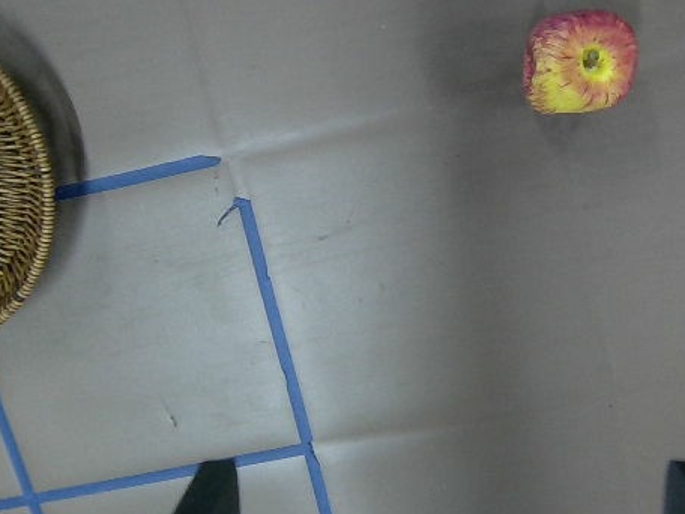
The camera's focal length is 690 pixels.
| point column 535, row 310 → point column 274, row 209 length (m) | 0.213 |
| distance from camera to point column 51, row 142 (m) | 0.525 |
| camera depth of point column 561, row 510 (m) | 0.562 |
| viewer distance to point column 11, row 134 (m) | 0.519 |
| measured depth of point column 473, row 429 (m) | 0.551 |
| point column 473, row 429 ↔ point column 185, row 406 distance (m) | 0.231 |
